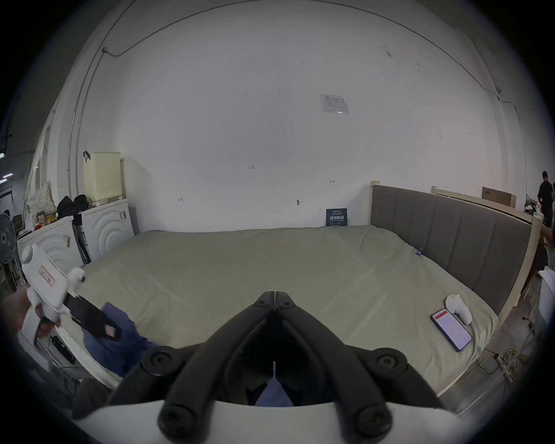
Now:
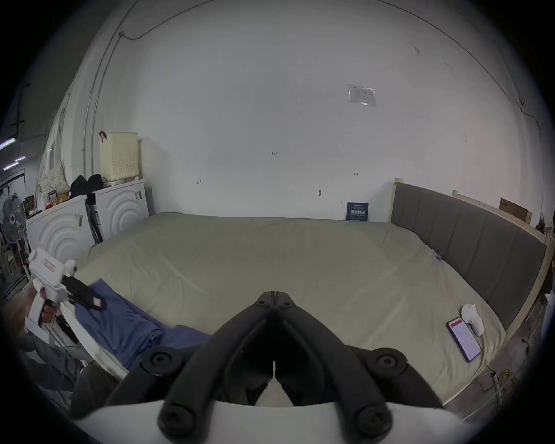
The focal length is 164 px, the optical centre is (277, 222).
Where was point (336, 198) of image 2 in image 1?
[314, 206]
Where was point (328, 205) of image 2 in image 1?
[307, 214]
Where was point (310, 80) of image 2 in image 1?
[283, 93]
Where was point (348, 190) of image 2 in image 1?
[326, 197]
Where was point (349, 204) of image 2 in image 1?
[327, 210]
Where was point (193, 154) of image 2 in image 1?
[174, 172]
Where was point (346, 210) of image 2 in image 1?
[325, 217]
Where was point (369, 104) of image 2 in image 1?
[343, 112]
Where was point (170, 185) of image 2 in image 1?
[153, 203]
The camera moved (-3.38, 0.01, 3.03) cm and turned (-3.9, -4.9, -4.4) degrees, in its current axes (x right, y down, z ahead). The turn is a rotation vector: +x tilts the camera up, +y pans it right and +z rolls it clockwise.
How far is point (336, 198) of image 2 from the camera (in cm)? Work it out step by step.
Same point in image 1: (314, 206)
Lens distortion: small
With the camera's turn undone = (314, 206) rotated by (3.9, 4.9, 4.4) degrees = (331, 198)
Parallax in x = 331 - 336 = -5 px, too small to triangulate
Estimated depth: about 116.6 cm
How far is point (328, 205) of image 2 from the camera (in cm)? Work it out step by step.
Same point in image 1: (307, 214)
Lens distortion: small
With the camera's turn undone = (307, 214) rotated by (3.9, 4.9, 4.4) degrees = (323, 205)
Parallax in x = 323 - 328 = -5 px, too small to triangulate
Estimated depth: about 118.9 cm
